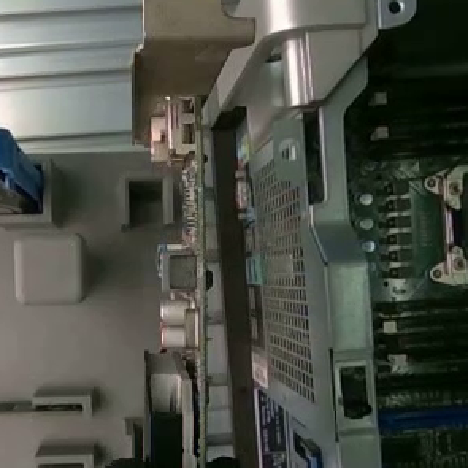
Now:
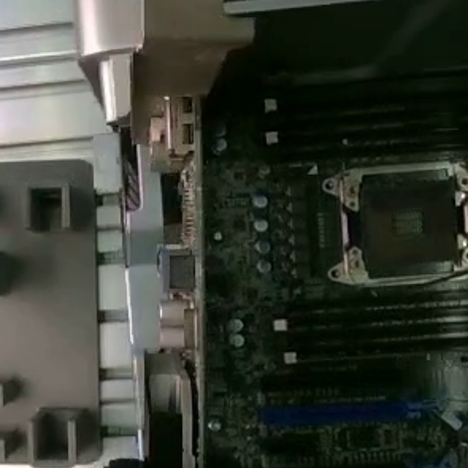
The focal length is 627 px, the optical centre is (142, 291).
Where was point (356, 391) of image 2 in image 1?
[456, 393]
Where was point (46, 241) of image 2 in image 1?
[136, 239]
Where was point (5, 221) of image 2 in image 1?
[88, 217]
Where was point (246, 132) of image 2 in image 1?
[348, 126]
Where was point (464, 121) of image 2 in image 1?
out of view
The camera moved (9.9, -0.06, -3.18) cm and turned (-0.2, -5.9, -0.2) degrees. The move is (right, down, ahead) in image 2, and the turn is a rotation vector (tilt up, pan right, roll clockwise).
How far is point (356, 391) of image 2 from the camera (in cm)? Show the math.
Match in image 1: (456, 393)
Lens distortion: small
Corrected for the turn = (456, 393) rotated by (0.2, 5.9, 0.2) degrees = (541, 398)
Parallax in x = 541 - 356 = 185 px
Pixels from centre = 541 - 142 = 399 px
Depth = (focal length * move right - pixels from centre * move ahead) / parallax = (627 * 9.9 - 399 * (-3.18)) / 185 = (6207.3 - (-1268.82)) / 185 = 7476.12 / 185 = 40.4 cm
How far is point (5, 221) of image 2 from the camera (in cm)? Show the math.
Match in image 1: (88, 217)
Lens distortion: small
Corrected for the turn = (88, 217) rotated by (0.2, 5.9, 0.2) degrees = (153, 215)
Parallax in x = 153 - 5 = 148 px
Pixels from centre = 153 - 142 = 11 px
Depth = (focal length * move right - pixels from centre * move ahead) / parallax = (627 * 9.9 - 11 * (-3.18)) / 148 = (6207.3 - (-34.98)) / 148 = 6242.28 / 148 = 42.2 cm
